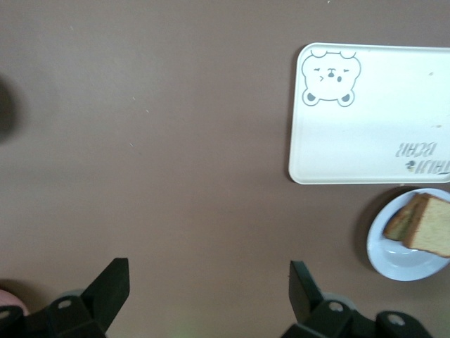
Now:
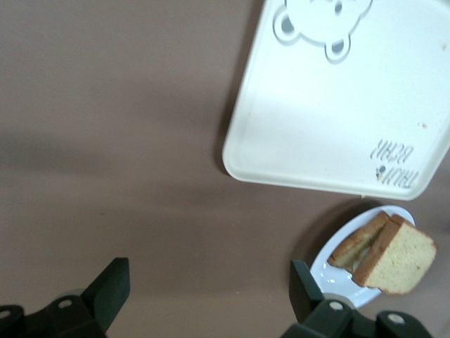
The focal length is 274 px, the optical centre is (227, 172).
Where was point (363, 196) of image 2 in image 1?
[402, 184]
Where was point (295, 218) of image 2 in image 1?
[349, 206]
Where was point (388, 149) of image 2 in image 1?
[411, 148]
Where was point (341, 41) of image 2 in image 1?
[347, 95]
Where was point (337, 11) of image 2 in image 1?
[339, 81]
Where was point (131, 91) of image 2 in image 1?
[238, 148]
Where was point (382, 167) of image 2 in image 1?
[412, 161]
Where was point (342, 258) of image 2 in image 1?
[394, 231]
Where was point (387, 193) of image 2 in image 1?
[425, 180]
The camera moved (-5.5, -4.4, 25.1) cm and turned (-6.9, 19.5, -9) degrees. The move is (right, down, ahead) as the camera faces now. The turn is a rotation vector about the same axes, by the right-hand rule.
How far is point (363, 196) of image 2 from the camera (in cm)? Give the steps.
Match in image 1: (402, 184)
Lens distortion: small
Without the rotation = (402, 184) rotated by (6.9, -19.5, 9) degrees = (290, 168)
Shift in x = 290 - 363 = -73 px
Pixels from centre = 290 - 227 = 63 px
Depth = (focal length * move right - pixels from centre * move ahead) / shift = (274 * (-5.5) - 63 * 25.1) / (-73) = (-1507 - 1581.3) / (-73) = -3088.3 / (-73) = 42.3 cm
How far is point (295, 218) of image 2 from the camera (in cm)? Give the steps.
Match in image 1: (349, 206)
Lens distortion: small
Without the rotation = (349, 206) rotated by (6.9, -19.5, 9) degrees = (245, 181)
Shift in x = 245 - 295 = -50 px
Pixels from centre = 245 - 227 = 18 px
Depth = (focal length * move right - pixels from centre * move ahead) / shift = (274 * (-5.5) - 18 * 25.1) / (-50) = (-1507 - 451.8) / (-50) = -1958.8 / (-50) = 39.2 cm
